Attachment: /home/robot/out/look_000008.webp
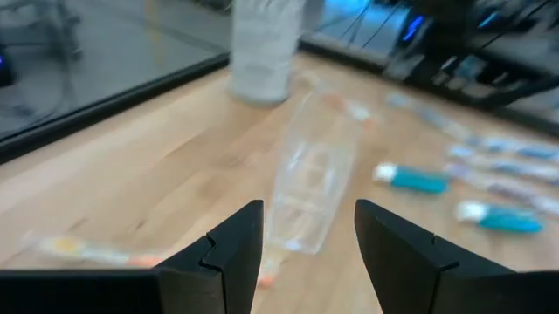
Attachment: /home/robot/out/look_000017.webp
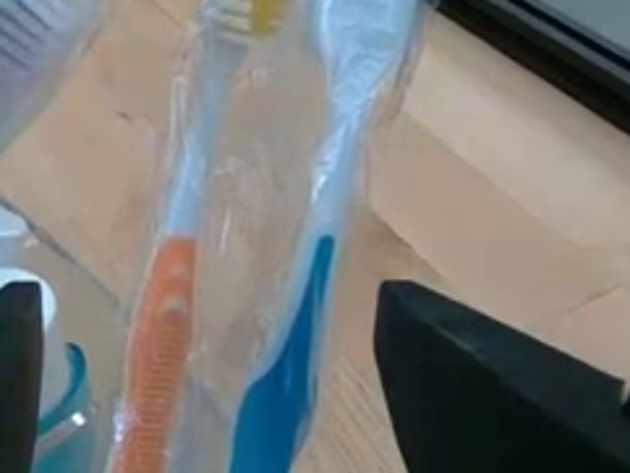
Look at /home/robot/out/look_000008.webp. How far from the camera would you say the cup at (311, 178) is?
approximately 352 millimeters
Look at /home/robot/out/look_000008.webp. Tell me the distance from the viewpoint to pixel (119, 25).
approximately 3032 millimeters
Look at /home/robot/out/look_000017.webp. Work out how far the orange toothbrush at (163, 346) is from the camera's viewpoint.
approximately 151 millimeters
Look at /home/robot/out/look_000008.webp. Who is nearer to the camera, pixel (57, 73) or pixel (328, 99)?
pixel (328, 99)
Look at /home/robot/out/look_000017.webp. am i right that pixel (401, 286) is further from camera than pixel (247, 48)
no
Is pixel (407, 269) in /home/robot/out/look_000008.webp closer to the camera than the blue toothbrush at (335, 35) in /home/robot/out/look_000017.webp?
yes
